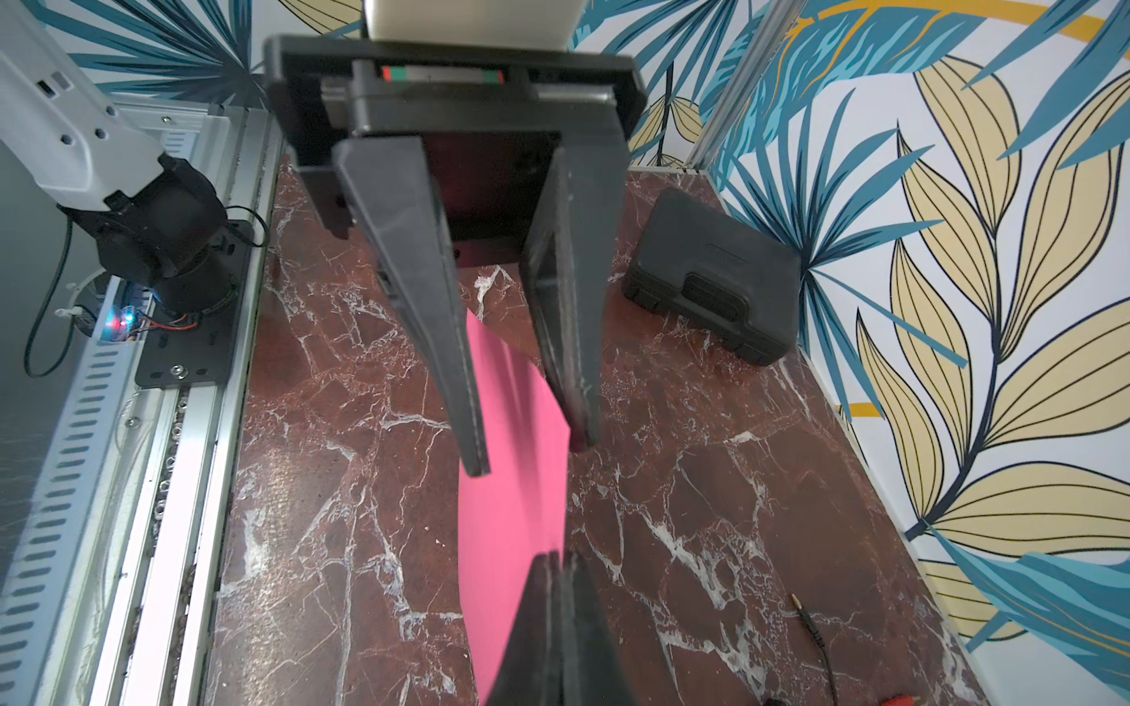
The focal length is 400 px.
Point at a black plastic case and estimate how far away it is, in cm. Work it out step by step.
Location: (712, 270)
Edges: (641, 238), (797, 318)
Size in pixels = √((797 - 641)² + (318 - 238)²) = 175 px
Physical size ≈ 23.1 cm
Depth = focal length × physical size / size in pixels = 400 × 23.1 / 175 = 52.8 cm
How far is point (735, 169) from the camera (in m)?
0.738
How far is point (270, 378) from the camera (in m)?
0.407
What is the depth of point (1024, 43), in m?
0.386
